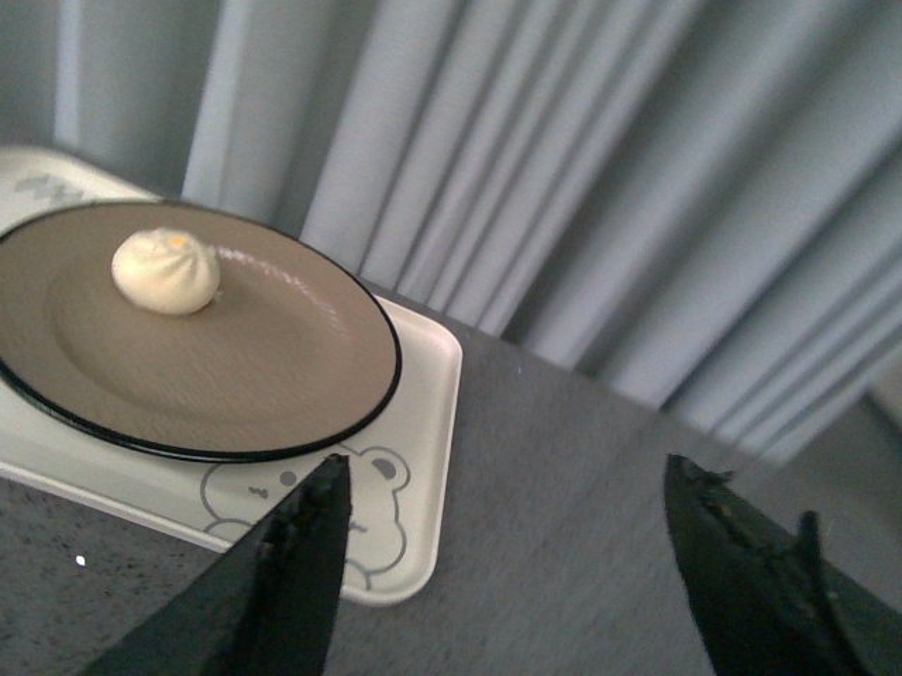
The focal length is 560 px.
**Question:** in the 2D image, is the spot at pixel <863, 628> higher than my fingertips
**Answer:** no

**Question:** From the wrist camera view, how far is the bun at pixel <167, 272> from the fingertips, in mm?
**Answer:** 283 mm

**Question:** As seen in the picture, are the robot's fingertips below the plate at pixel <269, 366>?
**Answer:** yes

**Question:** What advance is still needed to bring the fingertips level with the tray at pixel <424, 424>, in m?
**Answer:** 0.245 m

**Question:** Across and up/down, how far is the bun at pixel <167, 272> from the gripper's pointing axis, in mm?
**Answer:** left: 171 mm; down: 54 mm

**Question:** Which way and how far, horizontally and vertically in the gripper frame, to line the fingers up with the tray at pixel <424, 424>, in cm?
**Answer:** left: 2.8 cm; down: 18.2 cm

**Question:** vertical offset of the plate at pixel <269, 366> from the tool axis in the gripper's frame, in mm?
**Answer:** down: 116 mm

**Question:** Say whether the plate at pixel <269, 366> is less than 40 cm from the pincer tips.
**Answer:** yes

